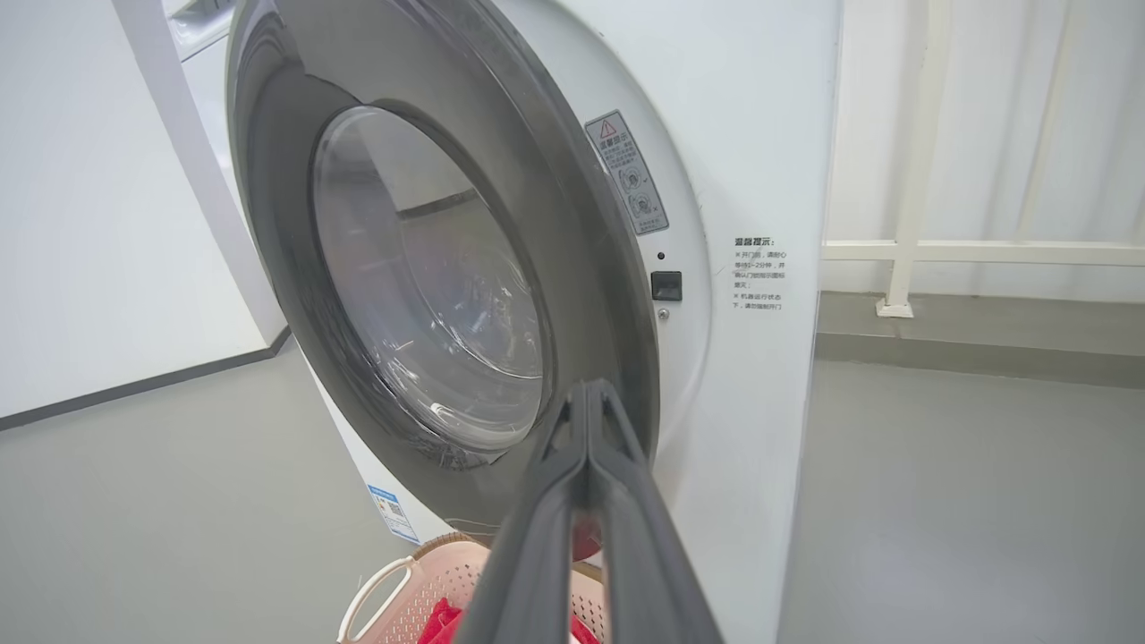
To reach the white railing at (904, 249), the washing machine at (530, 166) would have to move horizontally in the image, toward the right.
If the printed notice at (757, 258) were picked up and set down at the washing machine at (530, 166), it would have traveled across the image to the left.
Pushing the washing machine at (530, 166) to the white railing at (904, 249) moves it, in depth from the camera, farther
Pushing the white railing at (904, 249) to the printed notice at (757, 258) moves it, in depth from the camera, closer
